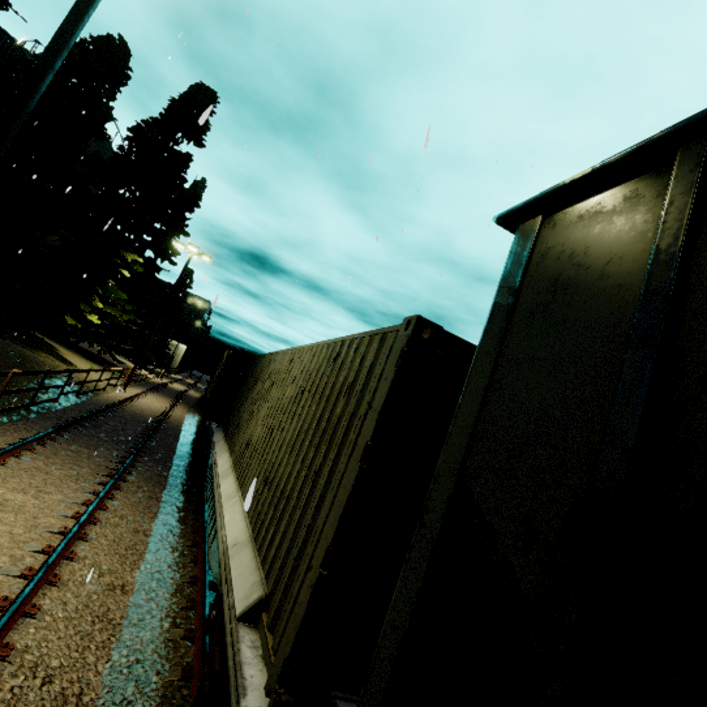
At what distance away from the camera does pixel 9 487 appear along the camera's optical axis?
23.6ft

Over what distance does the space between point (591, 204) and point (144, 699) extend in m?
5.67

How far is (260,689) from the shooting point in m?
2.77

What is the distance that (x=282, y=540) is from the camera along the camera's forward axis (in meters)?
3.82

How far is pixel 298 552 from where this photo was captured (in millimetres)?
3335

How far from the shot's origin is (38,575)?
490cm

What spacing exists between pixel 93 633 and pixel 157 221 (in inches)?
1317

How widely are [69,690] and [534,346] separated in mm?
5262

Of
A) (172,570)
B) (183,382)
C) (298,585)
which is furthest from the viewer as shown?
(183,382)

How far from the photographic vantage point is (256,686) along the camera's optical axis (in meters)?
2.77

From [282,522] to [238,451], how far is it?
4.29 m

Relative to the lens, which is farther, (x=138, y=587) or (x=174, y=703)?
(x=138, y=587)

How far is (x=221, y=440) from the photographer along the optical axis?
10.8m

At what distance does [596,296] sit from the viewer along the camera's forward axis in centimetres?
132

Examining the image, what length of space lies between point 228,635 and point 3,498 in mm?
5838

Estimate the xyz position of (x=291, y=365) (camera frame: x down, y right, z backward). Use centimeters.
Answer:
(19, -103, -680)

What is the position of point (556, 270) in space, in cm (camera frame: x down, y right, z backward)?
(-30, 73, -154)

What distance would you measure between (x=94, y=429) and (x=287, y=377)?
33.0 ft

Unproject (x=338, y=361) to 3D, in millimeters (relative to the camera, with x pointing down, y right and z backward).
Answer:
(86, -177, -4602)

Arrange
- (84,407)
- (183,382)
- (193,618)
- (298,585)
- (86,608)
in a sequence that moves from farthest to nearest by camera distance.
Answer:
(183,382) > (84,407) > (193,618) > (86,608) > (298,585)

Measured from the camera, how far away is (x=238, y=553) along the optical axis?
4409mm
